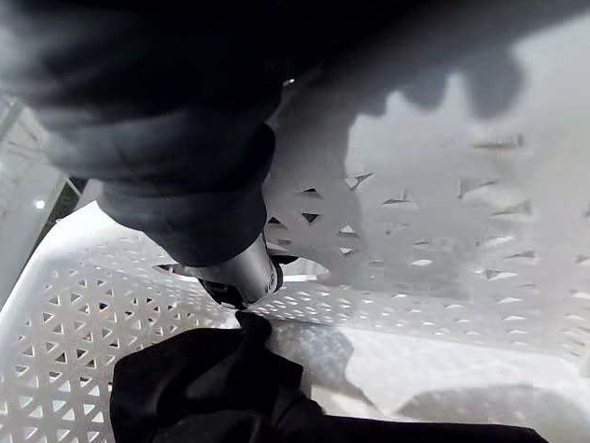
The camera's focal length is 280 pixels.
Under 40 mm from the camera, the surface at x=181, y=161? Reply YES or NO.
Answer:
NO
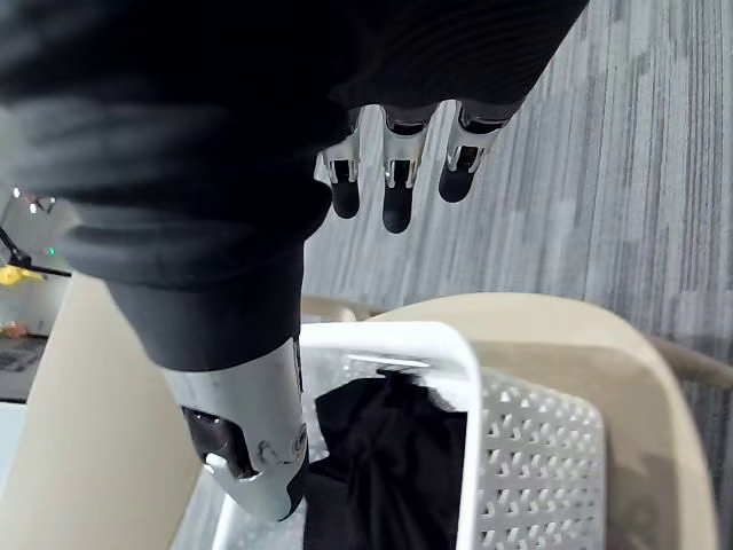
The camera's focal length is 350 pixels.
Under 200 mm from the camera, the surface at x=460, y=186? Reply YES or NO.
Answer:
YES
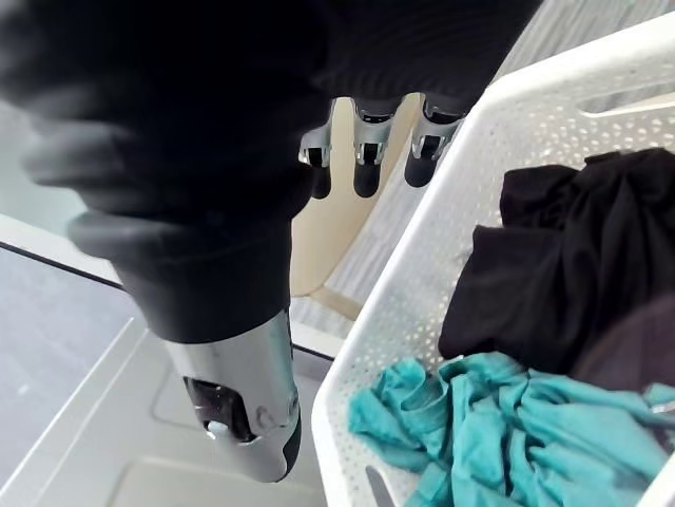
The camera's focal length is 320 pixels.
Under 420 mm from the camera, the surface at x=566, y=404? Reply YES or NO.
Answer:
YES
